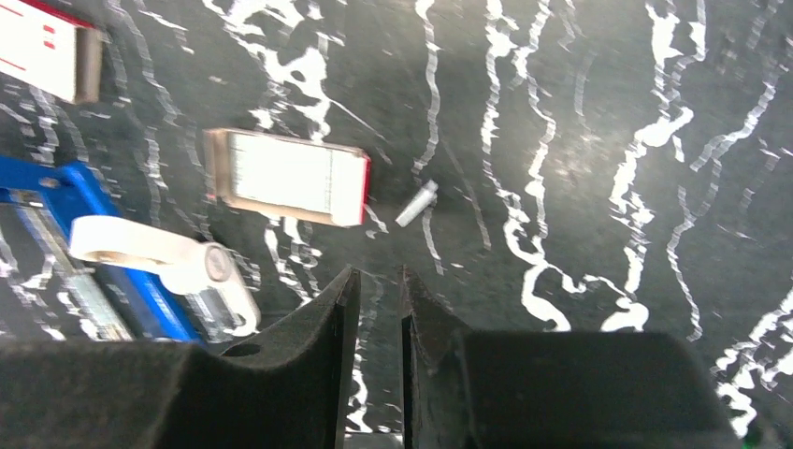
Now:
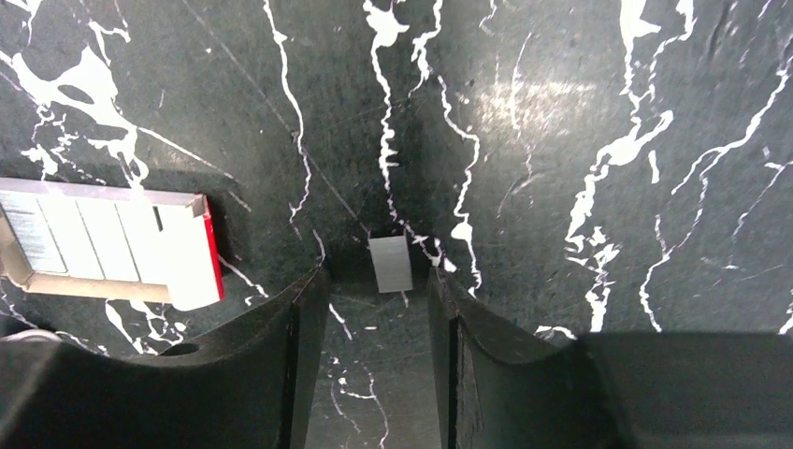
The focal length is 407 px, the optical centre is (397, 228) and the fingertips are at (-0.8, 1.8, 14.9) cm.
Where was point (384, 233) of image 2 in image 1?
[479, 187]
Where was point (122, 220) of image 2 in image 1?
[305, 159]
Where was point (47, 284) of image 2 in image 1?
[243, 203]
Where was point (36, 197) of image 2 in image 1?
[251, 139]
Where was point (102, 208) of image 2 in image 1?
[294, 149]
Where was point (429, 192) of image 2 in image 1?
[516, 157]
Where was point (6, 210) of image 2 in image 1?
[230, 147]
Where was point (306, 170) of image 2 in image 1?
[434, 136]
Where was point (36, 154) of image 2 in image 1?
[257, 113]
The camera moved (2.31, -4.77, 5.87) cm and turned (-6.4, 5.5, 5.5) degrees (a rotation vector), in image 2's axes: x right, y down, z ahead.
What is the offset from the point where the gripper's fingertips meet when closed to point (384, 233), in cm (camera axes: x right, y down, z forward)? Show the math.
Same point in image 1: (479, 187)
Lens distortion: small
Corrected for the turn = (479, 187) rotated by (6.4, -5.5, -5.5) degrees = (434, 135)
Disparity in y = 135 - 233 = -98 px
Pixels from centre = 135 - 228 = -93 px
Depth = (focal length × move down - pixels from centre × move ahead) / disparity = (407 × (-4.77) - (-93) × 5.87) / (-98) = (-1941.39 - (-545.91)) / (-98) = -1395.48 / (-98) = 14.2 cm
Right of the camera = (x - centre x) × depth / focal length = (384 - 397) × 14.2 / 407 = -0.5 cm
Down from the camera = (y - centre y) × depth / focal length = (233 - 228) × 14.2 / 407 = 0.2 cm
From the fingertips = (right, down, depth) - fingertips = (-0.5, 0.2, 14.2) - (-0.8, 1.8, 14.9) = (0.3, -1.6, -0.7) cm
If I closed now, would that point be between the fingertips? maybe
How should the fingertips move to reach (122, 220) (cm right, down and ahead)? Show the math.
Same point in image 1: (305, 159)
Lens distortion: small
Corrected for the turn = (305, 159) rotated by (6.4, -5.5, -5.5) degrees = (251, 120)
Disparity in x = 251 - 122 = 129 px
Pixels from centre = 251 - 397 = -146 px
Depth = (focal length × move right - pixels from centre × move ahead) / disparity = (407 × 2.31 - (-146) × 5.87) / 129 = (940.17 - (-857.02)) / 129 = 1797.19 / 129 = 13.9 cm
Right of the camera = (x - centre x) × depth / focal length = (122 - 397) × 13.9 / 407 = -9.4 cm
Down from the camera = (y - centre y) × depth / focal length = (220 - 228) × 13.9 / 407 = -0.3 cm
From the fingertips = (right, down, depth) - fingertips = (-9.4, -0.3, 13.9) - (-0.8, 1.8, 14.9) = (-8.6, -2.1, -1.0) cm
If I closed now, would that point be between the fingertips? no
